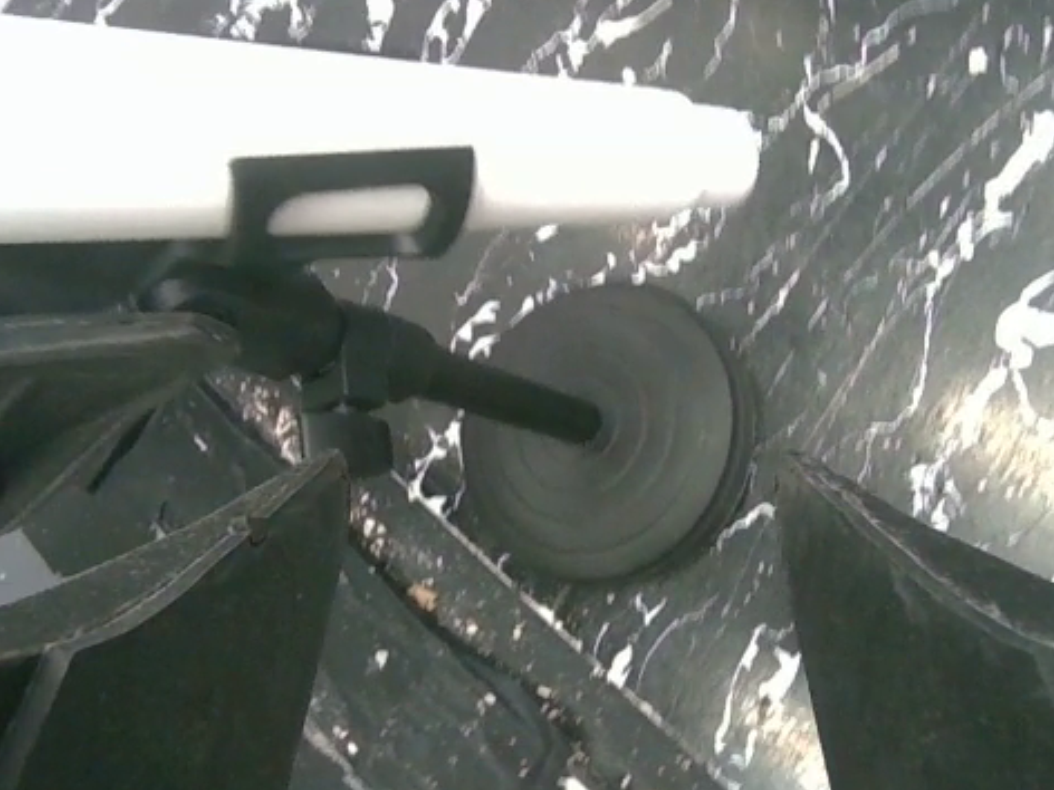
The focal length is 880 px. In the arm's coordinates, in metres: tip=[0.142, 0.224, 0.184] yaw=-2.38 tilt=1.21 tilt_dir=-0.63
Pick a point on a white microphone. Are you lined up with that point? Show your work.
White microphone: at (10, 128)
Where the gripper would land, going straight down: (781, 557)
Gap right in the picture ≈ -0.053 m
Gap up in the picture ≈ 0.042 m
Picture right, in the arm's axes = (cos(yaw), sin(yaw)) = (cos(-2.38), sin(-2.38)) = (-0.724, -0.690)
Picture up, in the arm's axes = (-sin(yaw), cos(yaw)) = (0.690, -0.724)
Move = gap right * picture right + gap up * picture up = -0.053 * (-0.724, -0.690) + 0.042 * (0.690, -0.724) = (0.067, 0.006) m
New position = tip + move = (0.142, 0.224) + (0.067, 0.006) = (0.209, 0.230) m
Length of the move = sqrt(0.067^2 + 0.006^2) = 0.067 m
Lined up (within 0.02 m)? 0.067 >= 0.02, so no
